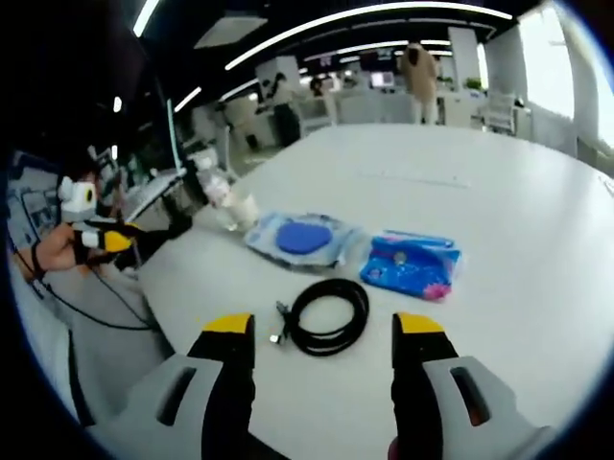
The bagged disc seen at (303,238) lies at roughly 35.2 centimetres from the camera.
The cup seen at (241,206) lies at roughly 37.8 centimetres from the camera.
The packet seen at (411,266) lies at roughly 25.0 centimetres from the camera.
The bottle seen at (212,181) lies at roughly 38.9 centimetres from the camera.
The spot at pixel (230,248) lies at roughly 40.3 centimetres from the camera.
The spot at pixel (281,284) lies at roughly 29.9 centimetres from the camera.
Between the spot at pixel (455,339) and the spot at pixel (482,151), the nearer to the camera turns out to be the spot at pixel (455,339).
